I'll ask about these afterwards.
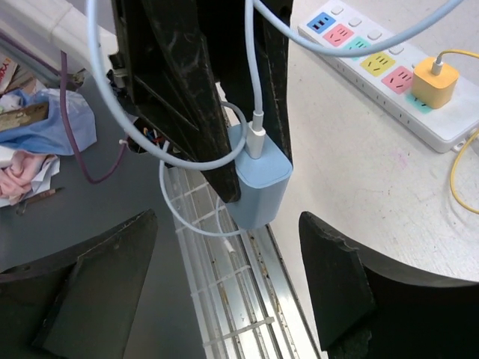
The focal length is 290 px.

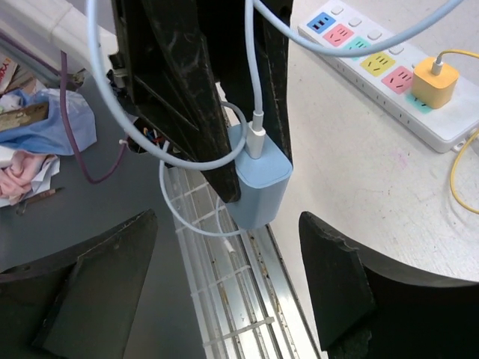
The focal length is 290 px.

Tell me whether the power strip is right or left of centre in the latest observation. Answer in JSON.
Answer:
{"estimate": "right"}
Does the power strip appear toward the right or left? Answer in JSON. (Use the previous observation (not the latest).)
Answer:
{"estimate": "right"}
